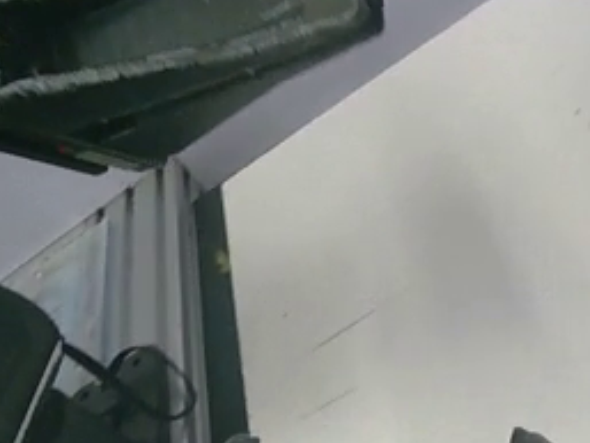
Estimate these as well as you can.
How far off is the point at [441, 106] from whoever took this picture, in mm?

around 512 mm

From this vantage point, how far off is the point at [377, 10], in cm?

around 17.7 cm

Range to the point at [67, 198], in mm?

around 745 mm

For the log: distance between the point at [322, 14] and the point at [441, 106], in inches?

around 13.7 in

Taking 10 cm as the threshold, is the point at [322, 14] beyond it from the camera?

yes

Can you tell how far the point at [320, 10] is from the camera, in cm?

around 17.3 cm

